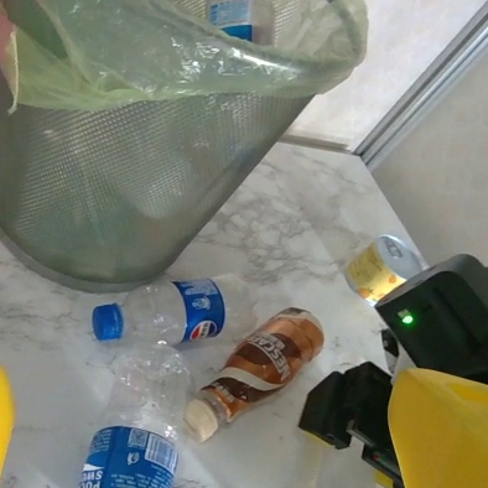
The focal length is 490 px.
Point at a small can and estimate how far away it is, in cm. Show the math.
Pixel: (377, 268)
Edge pixels: (352, 287), (408, 248)
Apparent size = sqrt((408 - 352)^2 + (287 - 248)^2) = 68 px
Real size: about 9.0 cm
Distance from the camera = focal length * real size / apparent size = 490 * 9.0 / 68 = 64.9 cm
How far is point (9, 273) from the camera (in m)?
0.435
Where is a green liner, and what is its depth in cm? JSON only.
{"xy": [174, 56], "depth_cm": 24.5}
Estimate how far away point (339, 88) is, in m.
0.778
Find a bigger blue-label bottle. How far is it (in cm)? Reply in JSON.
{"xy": [130, 460], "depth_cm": 31.9}
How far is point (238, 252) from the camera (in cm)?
58.6
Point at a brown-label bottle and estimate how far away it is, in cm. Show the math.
Pixel: (261, 361)
Edge pixels: (233, 351), (269, 395)
Apparent size = sqrt((269 - 233)^2 + (395 - 351)^2) = 57 px
Real size: about 5.0 cm
Distance from the camera = focal length * real size / apparent size = 490 * 5.0 / 57 = 43.0 cm
